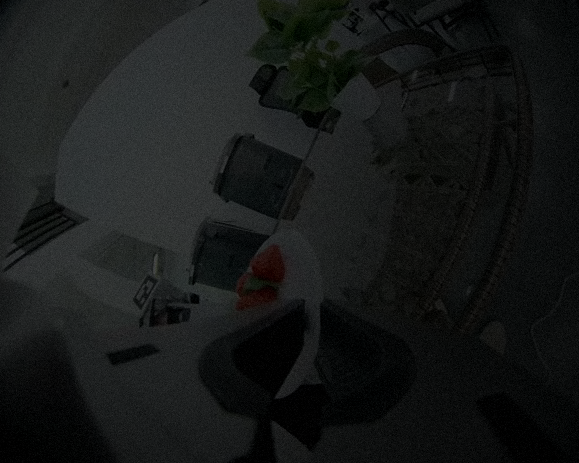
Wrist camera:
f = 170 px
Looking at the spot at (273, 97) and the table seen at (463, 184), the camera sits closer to the table seen at (463, 184).
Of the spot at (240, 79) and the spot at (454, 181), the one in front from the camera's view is the spot at (454, 181).
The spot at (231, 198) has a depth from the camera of 139.0cm.
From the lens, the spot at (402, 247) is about 19.5cm away.
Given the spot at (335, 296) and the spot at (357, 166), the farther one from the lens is the spot at (357, 166).
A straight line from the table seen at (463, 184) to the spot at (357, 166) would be 23.2cm long.
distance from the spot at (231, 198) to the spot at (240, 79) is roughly 126.5cm
